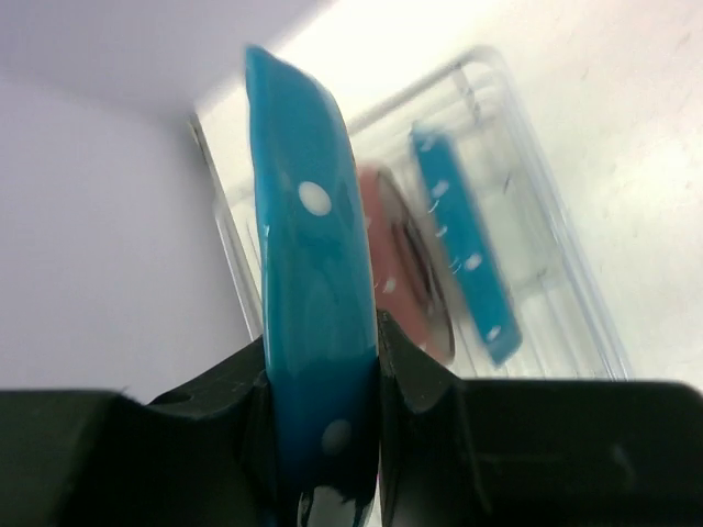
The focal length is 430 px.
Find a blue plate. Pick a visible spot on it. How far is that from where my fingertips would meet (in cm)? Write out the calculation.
Where the fingertips would meet: pixel (337, 316), depth ≈ 14.9 cm
Blue plate: pixel (462, 233), depth ≈ 24.8 cm
Forward = object depth − fingertip depth = 24.8 − 14.9 = 9.9 cm
Right of the fingertips ≈ 6.8 cm
Down from the fingertips ≈ -3.7 cm
Total distance = √(forward² + right² + down²) = √(9.9² + 6.8² + (-3.7)²) = 12.6 cm
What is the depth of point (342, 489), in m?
0.101
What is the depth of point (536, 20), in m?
0.401
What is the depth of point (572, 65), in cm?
38.8
